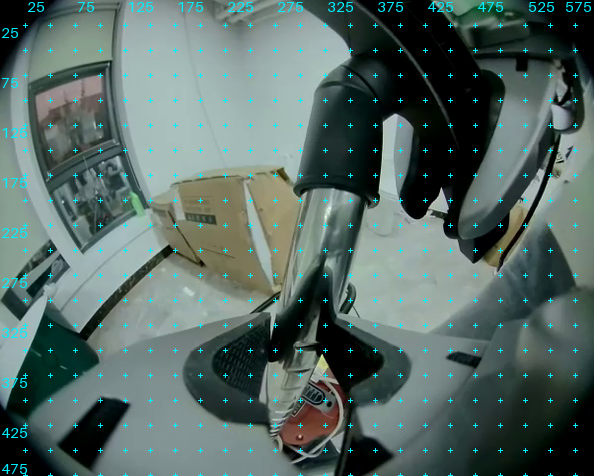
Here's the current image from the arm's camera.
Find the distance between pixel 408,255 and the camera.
104.9 cm.
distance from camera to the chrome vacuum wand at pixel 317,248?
8.0 cm.
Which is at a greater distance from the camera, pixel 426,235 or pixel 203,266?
Pixel 426,235.
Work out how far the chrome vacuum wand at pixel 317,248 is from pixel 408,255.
132.3 cm.
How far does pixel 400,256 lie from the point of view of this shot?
104.9 cm.
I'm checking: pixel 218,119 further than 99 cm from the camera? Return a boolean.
True
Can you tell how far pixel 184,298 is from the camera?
81.6 cm.
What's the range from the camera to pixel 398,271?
93.7 cm.
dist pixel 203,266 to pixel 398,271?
145.2 cm.
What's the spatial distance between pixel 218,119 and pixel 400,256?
223.2 cm.
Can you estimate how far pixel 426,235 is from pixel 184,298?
214.4 cm.
